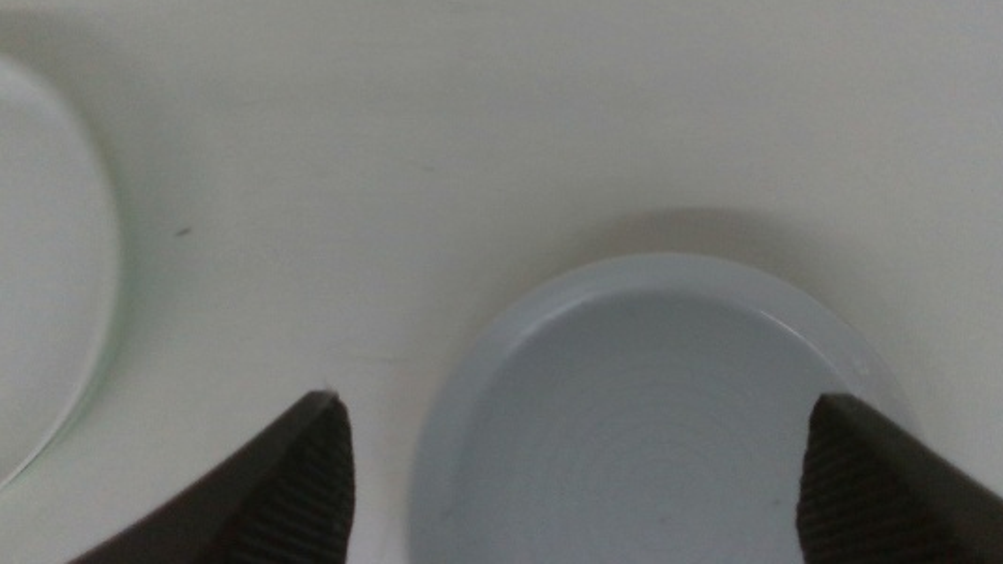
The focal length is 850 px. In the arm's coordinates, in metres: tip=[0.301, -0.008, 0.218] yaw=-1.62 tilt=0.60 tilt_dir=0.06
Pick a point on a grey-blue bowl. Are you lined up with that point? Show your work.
Grey-blue bowl: pixel (658, 405)
Where the gripper would land, going straight down: (593, 450)
Offset right in the image ≈ 0.024 m
Offset up in the image ≈ 0.016 m
Image right, in the arm's axes = (cos(yaw), sin(yaw)) = (cos(-1.62), sin(-1.62)) = (-0.049, -0.999)
Image up, in the arm's axes = (-sin(yaw), cos(yaw)) = (0.999, -0.049)
Move = offset right × image right + offset up × image up = 0.024 × (-0.049, -0.999) + 0.016 × (0.999, -0.049) = (0.015, -0.025) m
New position = tip + move = (0.301, -0.008) + (0.015, -0.025) = (0.316, -0.033) m
Length of the move = √(0.015² + (-0.025)²) = 0.029 m
Lined up (within 0.02 m)? 0.029 ≥ 0.02, so no
